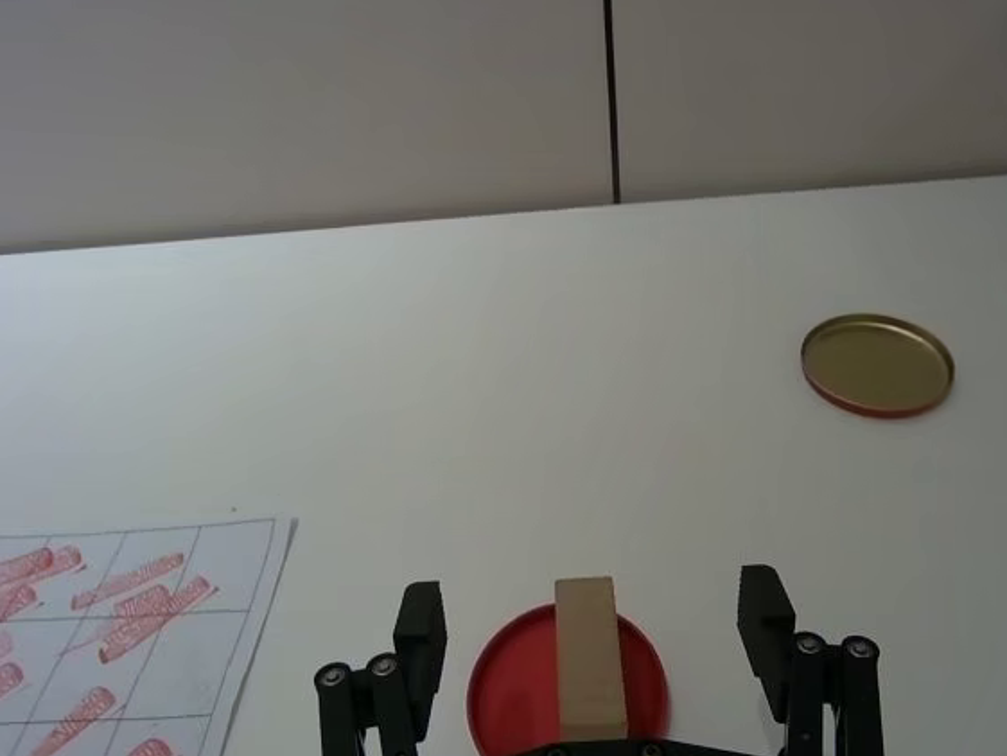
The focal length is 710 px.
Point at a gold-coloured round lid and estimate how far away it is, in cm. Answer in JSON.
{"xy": [876, 361], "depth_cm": 31.4}
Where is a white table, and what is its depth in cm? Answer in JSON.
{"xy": [447, 376], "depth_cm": 33.8}
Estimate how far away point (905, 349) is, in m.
0.32
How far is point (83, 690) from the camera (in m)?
0.25
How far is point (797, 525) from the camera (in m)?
0.27
